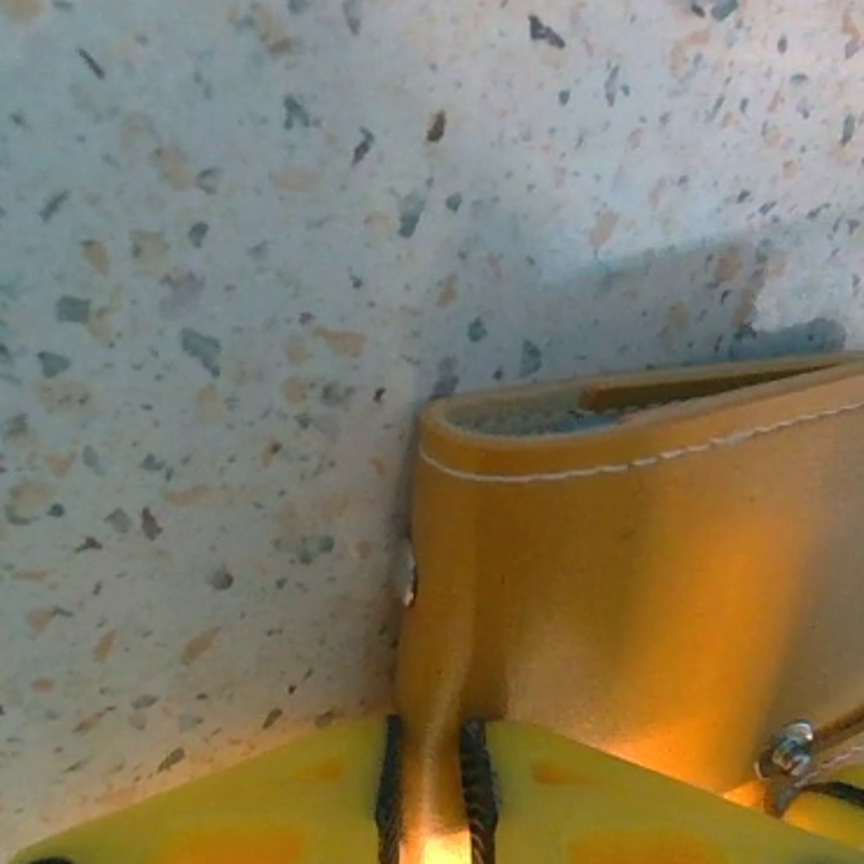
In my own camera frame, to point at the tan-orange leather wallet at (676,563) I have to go up.
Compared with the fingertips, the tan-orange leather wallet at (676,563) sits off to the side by 2.3 cm to the right.
